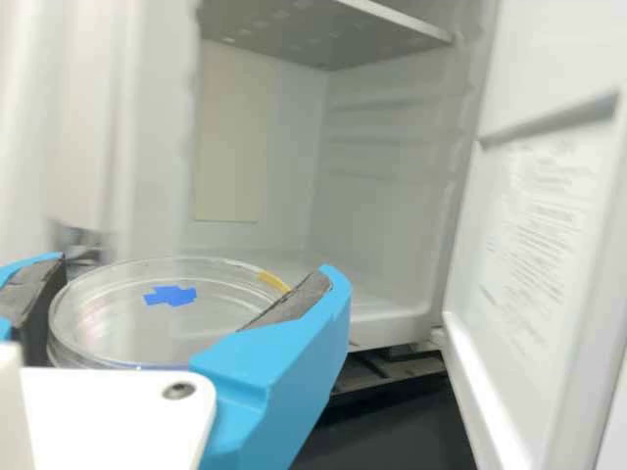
Point 369,329 sits 16.4 inches from the camera.
The depth at point 418,69 is 18.3 inches.
The distance between the lens and point 465,199 is 16.2 inches.
The distance of point 265,222 from point 465,199 is about 12.4 inches.
